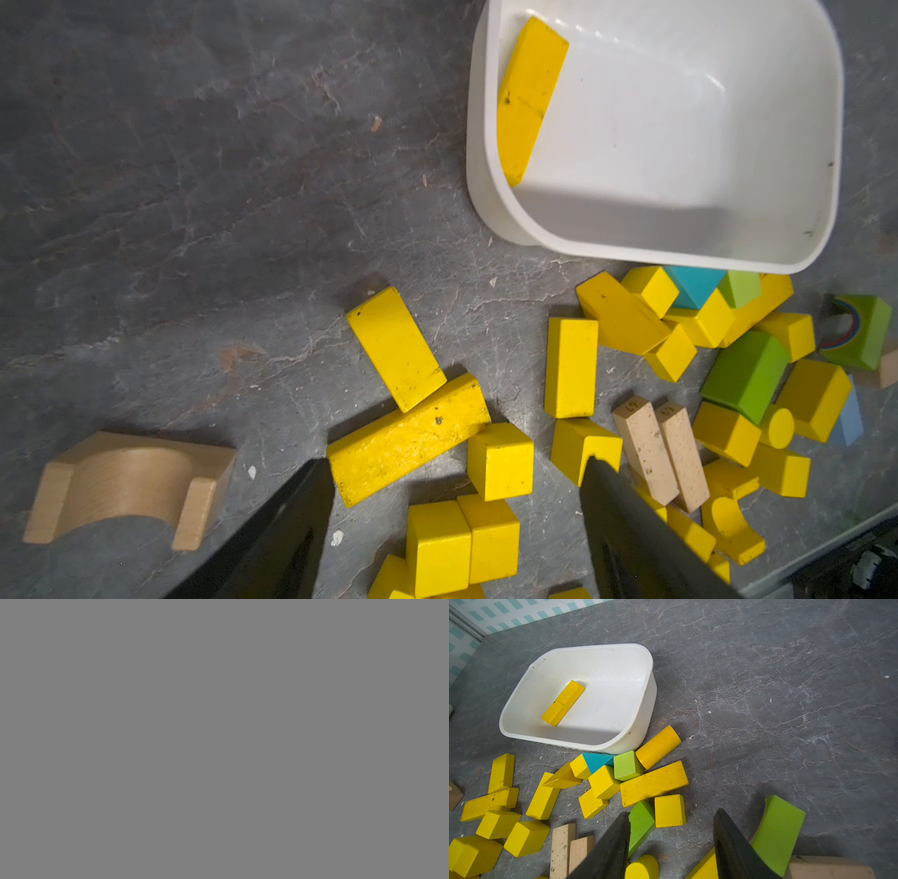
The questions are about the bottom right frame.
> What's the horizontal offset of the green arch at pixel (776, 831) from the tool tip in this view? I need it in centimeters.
That's 10.0 cm to the right.
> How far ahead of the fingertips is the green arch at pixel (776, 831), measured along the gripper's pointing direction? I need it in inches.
Roughly 1.3 in ahead of the tips.
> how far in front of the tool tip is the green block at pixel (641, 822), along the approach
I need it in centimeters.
Something like 5.5 cm.
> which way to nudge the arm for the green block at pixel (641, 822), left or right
I'd say left.
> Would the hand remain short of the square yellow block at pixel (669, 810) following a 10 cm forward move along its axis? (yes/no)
no
